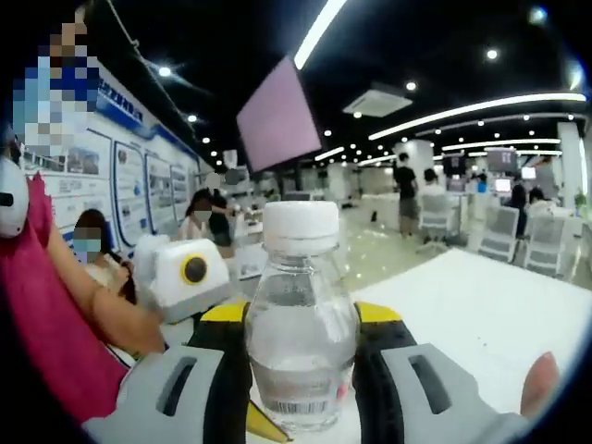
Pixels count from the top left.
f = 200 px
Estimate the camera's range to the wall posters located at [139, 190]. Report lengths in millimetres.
It's roughly 1754 mm from the lens.
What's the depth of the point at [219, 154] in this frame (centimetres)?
Around 496.6 cm.
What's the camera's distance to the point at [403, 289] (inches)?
Roughly 25.3 in from the viewpoint.
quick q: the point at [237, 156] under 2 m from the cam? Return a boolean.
False
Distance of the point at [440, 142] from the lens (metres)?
4.948 m, roughly.
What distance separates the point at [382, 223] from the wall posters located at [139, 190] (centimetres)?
approx 508.1 cm
